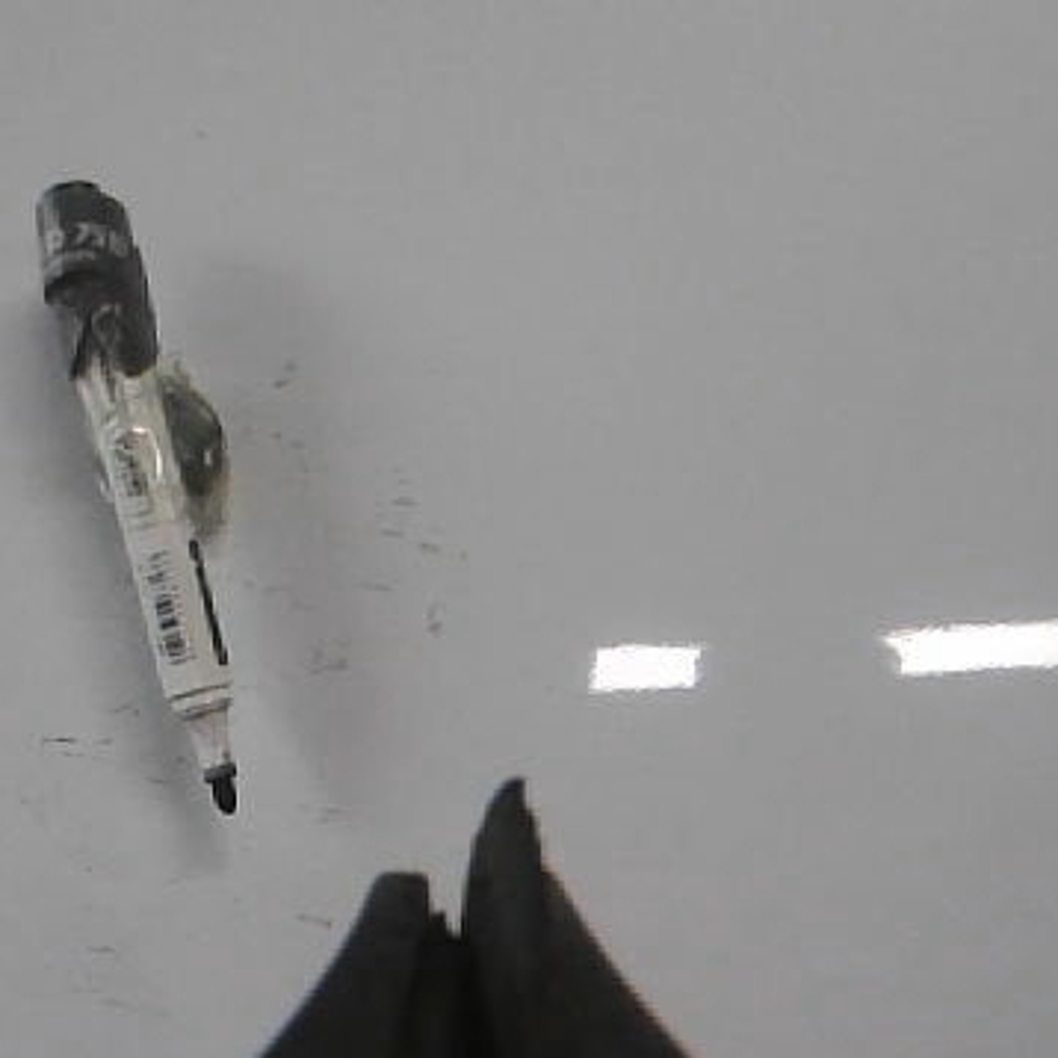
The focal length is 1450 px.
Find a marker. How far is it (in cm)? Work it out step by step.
Position in the image: (158, 435)
Endpoints: (78, 182), (229, 686)
Span in the image = sqrt((229 - 78)**2 + (686 - 182)**2) = 526 px
True span ~ 10.8 cm
Depth = focal length * true span / span in the image = 1450 * 10.8 / 526 = 29.8 cm
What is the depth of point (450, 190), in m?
0.336
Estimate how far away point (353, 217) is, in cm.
33.5
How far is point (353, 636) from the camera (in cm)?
32.8
